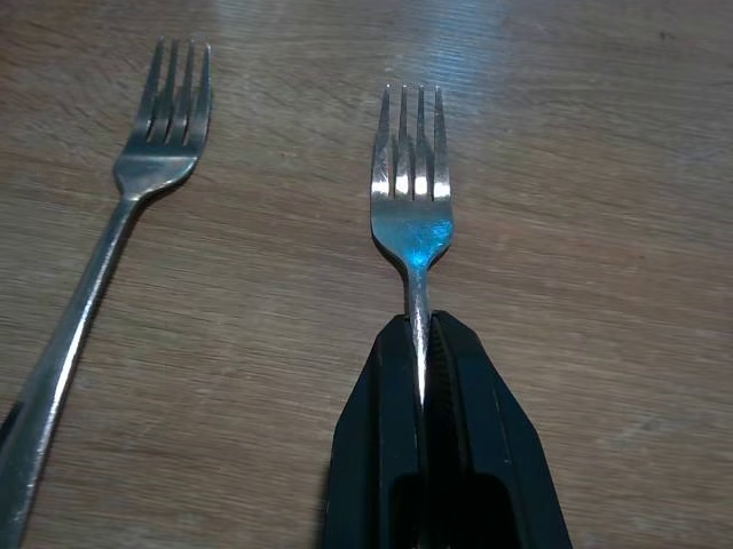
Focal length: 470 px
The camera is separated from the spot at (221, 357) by 11.2 centimetres.
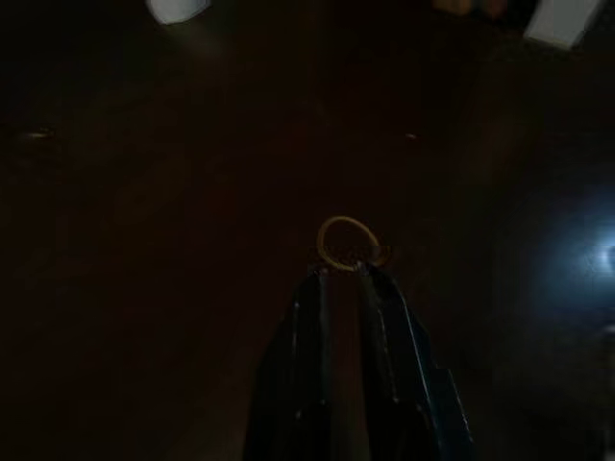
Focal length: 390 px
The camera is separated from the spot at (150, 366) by 20.5 centimetres.
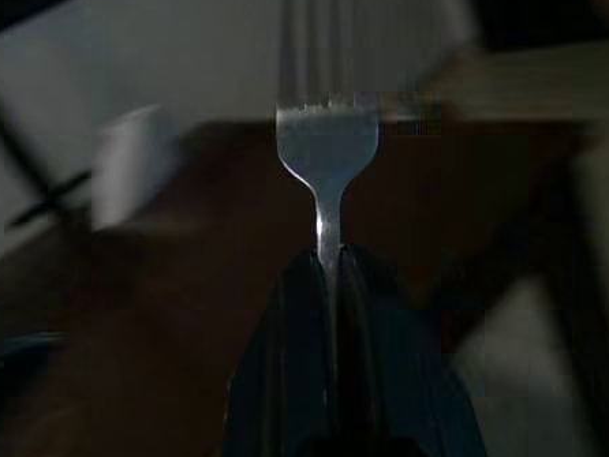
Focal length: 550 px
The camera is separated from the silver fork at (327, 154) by 12.8 centimetres.
